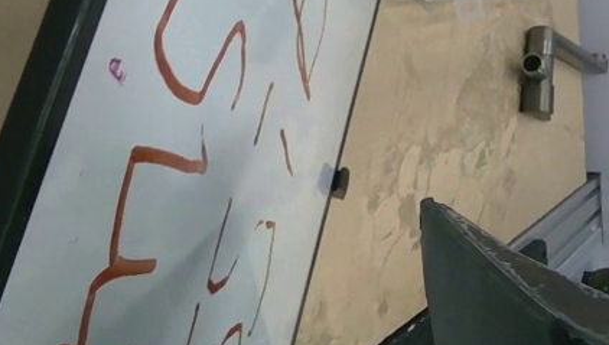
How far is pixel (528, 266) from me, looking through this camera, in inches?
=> 4.2 inches
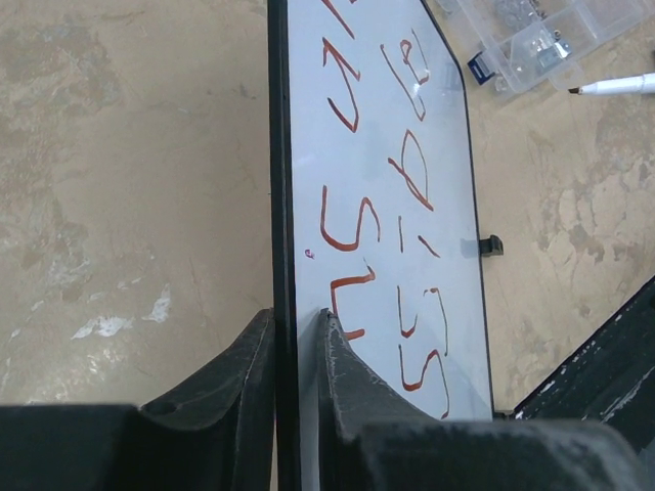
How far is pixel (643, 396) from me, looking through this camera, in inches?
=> 17.2 inches
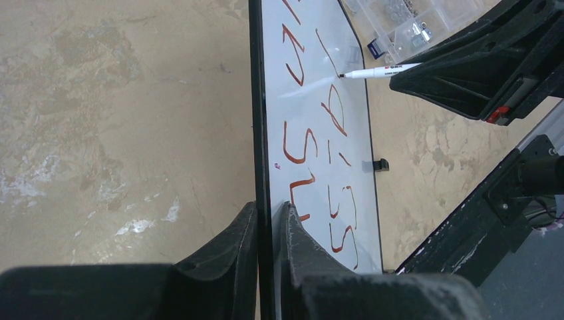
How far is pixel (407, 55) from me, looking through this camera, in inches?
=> 18.1 inches
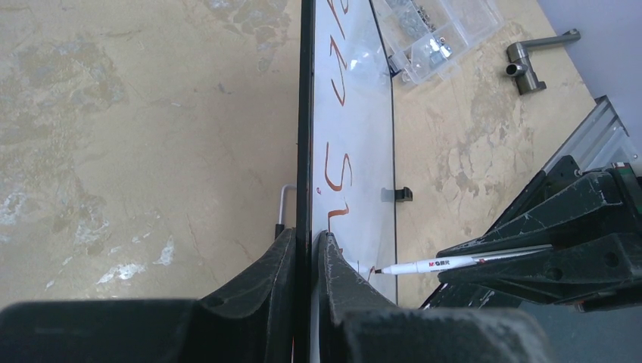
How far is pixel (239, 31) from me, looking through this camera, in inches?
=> 15.3 inches
